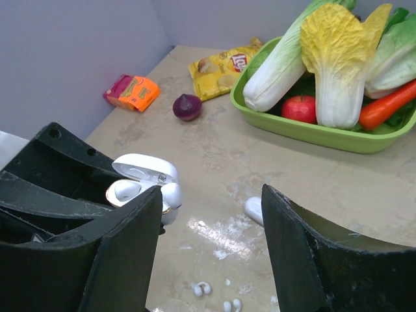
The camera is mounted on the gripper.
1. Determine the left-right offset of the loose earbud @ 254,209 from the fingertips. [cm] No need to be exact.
right 8 cm
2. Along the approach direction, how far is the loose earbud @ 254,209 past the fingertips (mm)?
around 143 mm
